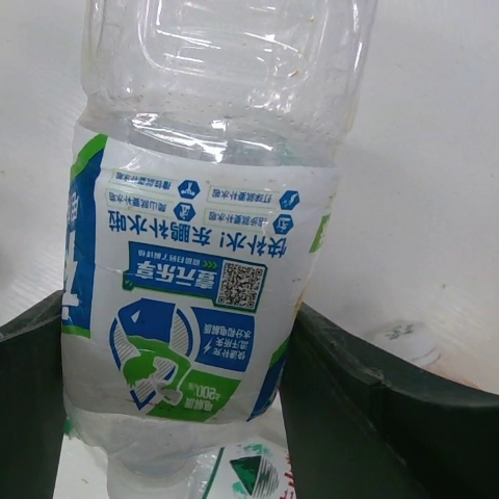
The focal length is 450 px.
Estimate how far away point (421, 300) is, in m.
0.278
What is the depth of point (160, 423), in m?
0.110
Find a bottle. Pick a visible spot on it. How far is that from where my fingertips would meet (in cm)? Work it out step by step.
Where the fingertips would meet: pixel (176, 302), depth ~ 14.9 cm
Bottle: pixel (221, 78), depth ~ 18.4 cm
Ahead = object depth - fingertip depth = 18.4 - 14.9 = 3.5 cm
Right of the fingertips ~ 1.8 cm
Down from the fingertips ~ -8.8 cm
Straight-line distance = sqrt(ahead**2 + right**2 + down**2) = sqrt(3.5**2 + 1.8**2 + (-8.8)**2) = 9.6 cm
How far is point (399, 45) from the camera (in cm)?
27.4
